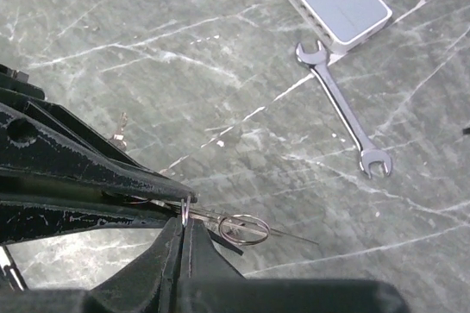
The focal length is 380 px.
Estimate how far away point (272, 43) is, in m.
0.427
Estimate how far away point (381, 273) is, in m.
0.373
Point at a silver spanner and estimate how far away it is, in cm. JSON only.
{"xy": [315, 60], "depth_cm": 41.5}
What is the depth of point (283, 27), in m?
0.430
